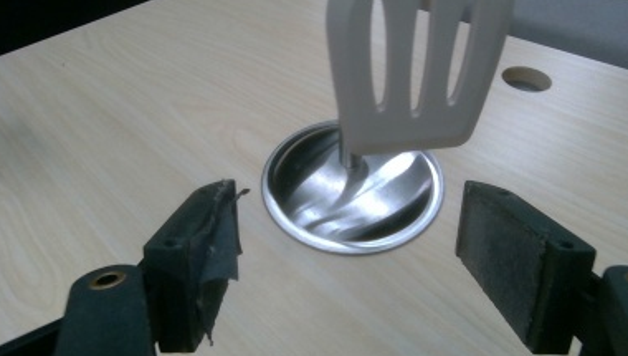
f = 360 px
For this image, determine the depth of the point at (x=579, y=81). around 37.1 cm
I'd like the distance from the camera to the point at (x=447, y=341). around 20.8 cm
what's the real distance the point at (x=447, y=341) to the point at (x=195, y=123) around 28.8 cm
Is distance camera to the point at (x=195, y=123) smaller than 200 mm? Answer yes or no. no
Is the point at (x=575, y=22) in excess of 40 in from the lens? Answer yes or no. yes
